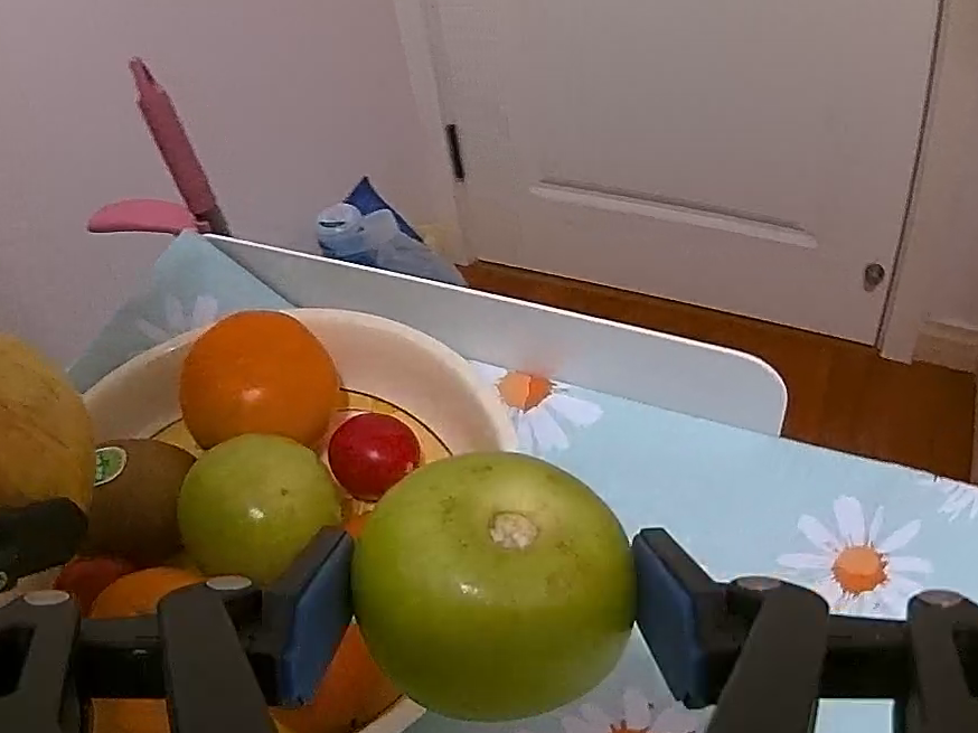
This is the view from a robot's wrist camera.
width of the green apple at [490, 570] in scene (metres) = 0.044
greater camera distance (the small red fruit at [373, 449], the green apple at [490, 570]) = small red fruit
